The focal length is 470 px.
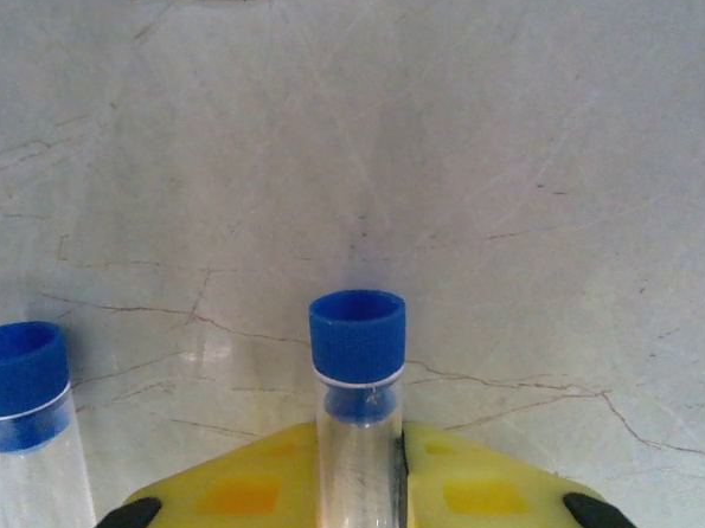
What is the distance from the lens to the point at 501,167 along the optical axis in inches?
2.90

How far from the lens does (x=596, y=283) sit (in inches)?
3.14

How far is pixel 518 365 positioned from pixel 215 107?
0.068 meters

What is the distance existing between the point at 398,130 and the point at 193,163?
33 mm

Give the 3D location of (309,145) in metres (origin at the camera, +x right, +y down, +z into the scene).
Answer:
(-0.007, -0.019, 0.073)

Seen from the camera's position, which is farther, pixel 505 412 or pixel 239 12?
pixel 505 412

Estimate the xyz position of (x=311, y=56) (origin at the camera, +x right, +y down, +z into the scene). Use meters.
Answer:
(-0.006, -0.031, 0.069)

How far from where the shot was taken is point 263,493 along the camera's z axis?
0.068m

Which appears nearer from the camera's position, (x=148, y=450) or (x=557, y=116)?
(x=557, y=116)

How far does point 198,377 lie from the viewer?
0.088 m

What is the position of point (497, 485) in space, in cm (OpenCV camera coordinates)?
(2.2, 3.3, 6.8)

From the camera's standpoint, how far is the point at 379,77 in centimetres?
7.0

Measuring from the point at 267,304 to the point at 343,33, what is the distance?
0.149 feet

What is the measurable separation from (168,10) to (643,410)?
4.21 inches

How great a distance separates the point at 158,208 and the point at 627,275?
0.263ft

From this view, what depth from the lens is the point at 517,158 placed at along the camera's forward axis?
0.073m

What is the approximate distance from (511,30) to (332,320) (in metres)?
0.050

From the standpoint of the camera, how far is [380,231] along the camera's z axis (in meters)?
0.078

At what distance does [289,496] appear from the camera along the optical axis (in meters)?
0.064

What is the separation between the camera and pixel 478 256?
3.09 inches
